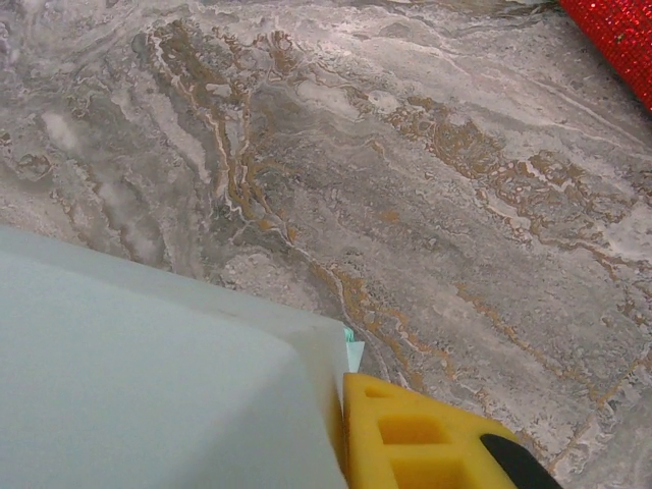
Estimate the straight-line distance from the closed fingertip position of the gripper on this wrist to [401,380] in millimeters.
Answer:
89

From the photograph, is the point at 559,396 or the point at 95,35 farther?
the point at 95,35

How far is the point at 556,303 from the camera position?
17.5cm

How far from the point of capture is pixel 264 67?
0.746 ft

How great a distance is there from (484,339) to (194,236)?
0.483ft

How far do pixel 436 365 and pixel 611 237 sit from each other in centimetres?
10.0

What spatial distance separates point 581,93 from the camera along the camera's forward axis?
0.20 m

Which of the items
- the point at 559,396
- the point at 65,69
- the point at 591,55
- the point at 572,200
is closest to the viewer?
the point at 559,396

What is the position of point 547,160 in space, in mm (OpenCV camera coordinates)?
(108, -41, 194)

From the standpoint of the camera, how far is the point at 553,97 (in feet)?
0.67

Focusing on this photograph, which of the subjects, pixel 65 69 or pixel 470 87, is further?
pixel 65 69

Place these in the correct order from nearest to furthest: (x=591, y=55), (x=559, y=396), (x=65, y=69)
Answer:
(x=559, y=396) < (x=591, y=55) < (x=65, y=69)

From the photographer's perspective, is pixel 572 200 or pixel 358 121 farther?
pixel 358 121

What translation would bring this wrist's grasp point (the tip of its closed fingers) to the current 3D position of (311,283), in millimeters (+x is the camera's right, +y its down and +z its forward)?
(-9, -17, 96)

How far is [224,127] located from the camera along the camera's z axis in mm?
219

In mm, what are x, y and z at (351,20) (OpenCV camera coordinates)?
(14, -131, 230)

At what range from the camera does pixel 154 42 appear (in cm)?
24.2

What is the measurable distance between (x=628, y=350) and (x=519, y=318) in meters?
0.04

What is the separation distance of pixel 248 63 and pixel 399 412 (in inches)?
8.52

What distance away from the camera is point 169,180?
21.3 centimetres

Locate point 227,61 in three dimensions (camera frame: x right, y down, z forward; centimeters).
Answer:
(-5.8, -10.7, 23.2)

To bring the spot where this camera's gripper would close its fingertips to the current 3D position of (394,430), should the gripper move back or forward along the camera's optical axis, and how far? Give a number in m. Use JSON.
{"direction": "back", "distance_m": 0.024}

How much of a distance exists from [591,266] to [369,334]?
0.343 feet

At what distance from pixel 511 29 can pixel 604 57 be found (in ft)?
0.16

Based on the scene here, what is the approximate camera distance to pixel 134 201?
0.21 m

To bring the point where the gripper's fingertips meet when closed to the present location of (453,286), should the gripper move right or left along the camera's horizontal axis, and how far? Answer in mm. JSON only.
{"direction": "right", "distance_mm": 57}

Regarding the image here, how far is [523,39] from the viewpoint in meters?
0.21
